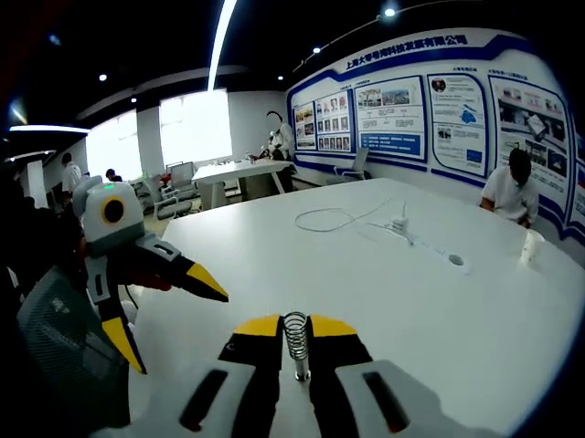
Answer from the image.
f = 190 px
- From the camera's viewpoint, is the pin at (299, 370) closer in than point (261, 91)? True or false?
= True.
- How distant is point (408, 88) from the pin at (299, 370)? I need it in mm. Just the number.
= 2610
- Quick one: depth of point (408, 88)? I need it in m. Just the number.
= 1.551
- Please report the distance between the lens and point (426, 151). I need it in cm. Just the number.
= 170.3
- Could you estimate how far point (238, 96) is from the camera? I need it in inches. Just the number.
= 147.9
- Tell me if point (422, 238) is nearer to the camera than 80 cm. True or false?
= True.
